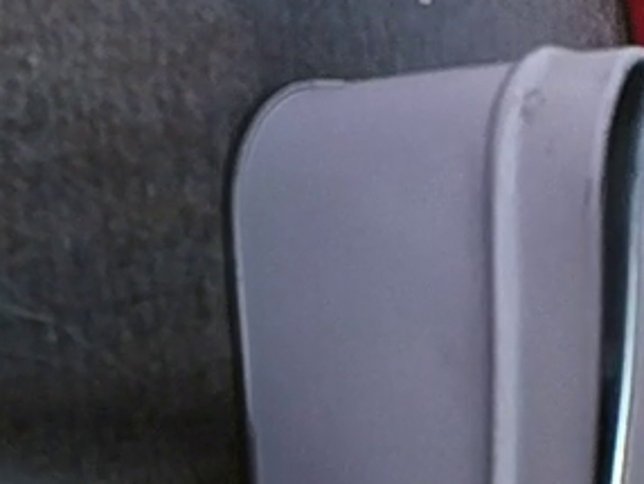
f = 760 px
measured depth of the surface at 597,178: 74 mm
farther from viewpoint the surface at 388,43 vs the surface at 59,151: The surface at 388,43
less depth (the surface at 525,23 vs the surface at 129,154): The surface at 129,154
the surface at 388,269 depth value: 93 mm
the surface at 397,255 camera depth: 92 mm
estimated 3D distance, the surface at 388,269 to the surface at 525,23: 117 mm
